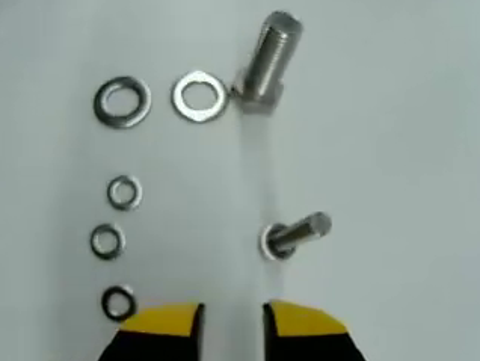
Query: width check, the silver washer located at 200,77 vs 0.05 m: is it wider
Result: No
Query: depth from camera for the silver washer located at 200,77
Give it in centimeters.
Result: 19.8 cm
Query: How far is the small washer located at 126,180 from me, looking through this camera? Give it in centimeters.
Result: 16.8 cm
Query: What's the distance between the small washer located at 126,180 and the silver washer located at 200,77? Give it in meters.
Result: 0.080 m
